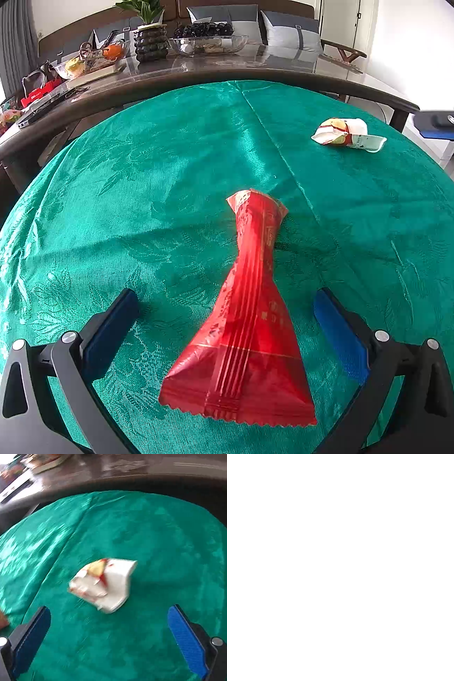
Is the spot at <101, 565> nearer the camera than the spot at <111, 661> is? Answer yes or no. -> No.
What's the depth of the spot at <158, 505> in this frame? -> 272 millimeters.
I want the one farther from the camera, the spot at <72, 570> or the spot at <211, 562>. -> The spot at <72, 570>.
